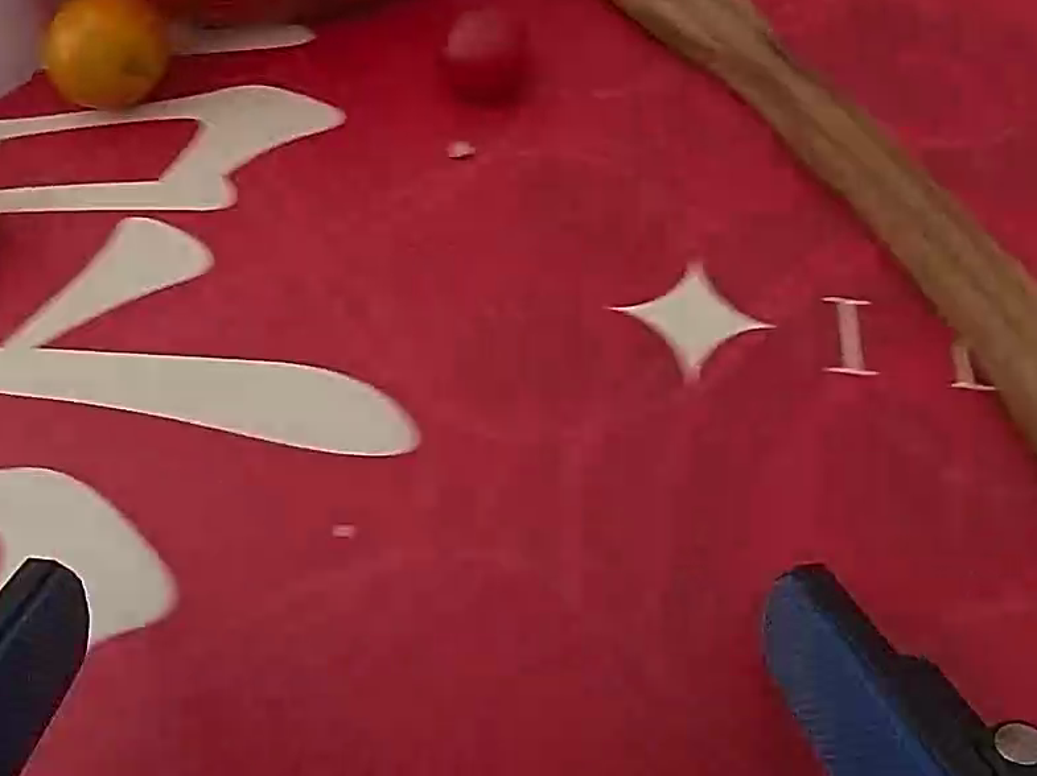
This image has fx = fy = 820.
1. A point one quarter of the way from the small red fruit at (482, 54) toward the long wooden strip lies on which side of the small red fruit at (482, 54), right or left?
right
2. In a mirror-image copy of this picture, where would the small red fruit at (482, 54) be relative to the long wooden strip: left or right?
right
